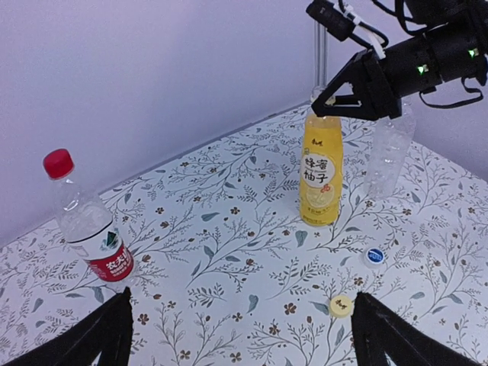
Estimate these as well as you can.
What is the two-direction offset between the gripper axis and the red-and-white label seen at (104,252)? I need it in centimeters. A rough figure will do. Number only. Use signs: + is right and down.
(-17, 11)
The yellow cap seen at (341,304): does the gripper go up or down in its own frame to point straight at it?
down
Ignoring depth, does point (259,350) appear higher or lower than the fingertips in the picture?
lower
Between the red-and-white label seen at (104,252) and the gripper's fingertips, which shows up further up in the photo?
the red-and-white label seen at (104,252)
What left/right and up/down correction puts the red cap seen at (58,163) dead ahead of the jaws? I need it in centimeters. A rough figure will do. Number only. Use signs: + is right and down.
(-18, -1)
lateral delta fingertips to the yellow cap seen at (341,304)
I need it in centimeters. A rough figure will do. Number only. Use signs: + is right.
13
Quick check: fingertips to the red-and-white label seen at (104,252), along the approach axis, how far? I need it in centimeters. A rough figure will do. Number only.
15
